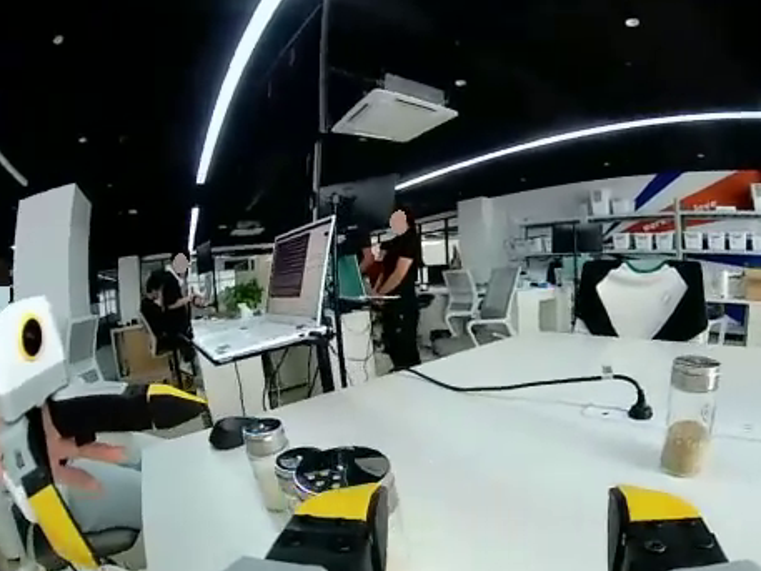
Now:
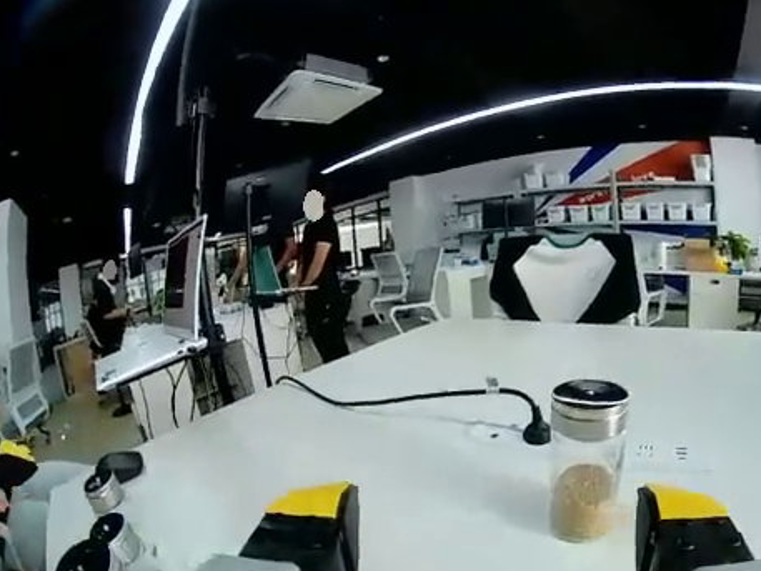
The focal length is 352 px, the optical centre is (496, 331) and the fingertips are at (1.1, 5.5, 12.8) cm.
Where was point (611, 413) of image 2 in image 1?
[711, 371]
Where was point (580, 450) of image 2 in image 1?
[686, 407]
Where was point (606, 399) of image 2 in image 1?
[710, 364]
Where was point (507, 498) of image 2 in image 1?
[624, 454]
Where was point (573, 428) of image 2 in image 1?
[688, 382]
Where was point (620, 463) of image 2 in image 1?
[711, 424]
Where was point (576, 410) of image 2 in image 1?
[691, 367]
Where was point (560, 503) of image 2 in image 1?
[671, 448]
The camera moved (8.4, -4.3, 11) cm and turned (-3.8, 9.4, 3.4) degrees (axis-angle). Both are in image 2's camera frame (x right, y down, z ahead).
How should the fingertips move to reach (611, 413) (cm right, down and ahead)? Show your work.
In image 1: (711, 371)
Lens distortion: large, but it mostly cancels out here
With the camera's turn undone = (711, 371) rotated by (3.8, -9.4, -3.4) degrees = (639, 335)
Parallax in y = 335 − 413 = -78 px
Pixels from centre = 335 − 331 = 4 px
Depth = (focal length × move down − pixels from centre × move ahead) / parallax = (352 × (-4.3) − 4 × 11) / (-78) = (-1513.6 − 44) / (-78) = -1557.6 / (-78) = 20.0 cm
Right of the camera ≈ 6.9 cm
Down from the camera ≈ 4.9 cm
From the fingertips = (right, down, depth) − fingertips = (6.9, 4.9, 20.0) − (1.1, 5.5, 12.8) = (5.8, -0.6, 7.2) cm
Between the fingers? no
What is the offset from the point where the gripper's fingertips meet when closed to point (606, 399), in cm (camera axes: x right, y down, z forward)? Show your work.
In image 1: (710, 364)
Lens distortion: large, but it mostly cancels out here
With the camera's turn undone = (710, 364) rotated by (3.8, -9.4, -3.4) degrees = (638, 329)
Parallax in y = 329 − 399 = -70 px
Pixels from centre = 329 − 331 = -2 px
Depth = (focal length × move down − pixels from centre × move ahead) / parallax = (352 × (-4.3) − (-2) × 11) / (-70) = (-1513.6 − (-22)) / (-70) = -1491.6 / (-70) = 21.3 cm
Right of the camera ≈ 6.9 cm
Down from the camera ≈ 4.3 cm
From the fingertips = (right, down, depth) − fingertips = (6.9, 4.3, 21.3) − (1.1, 5.5, 12.8) = (5.8, -1.2, 8.5) cm
Between the fingers? no
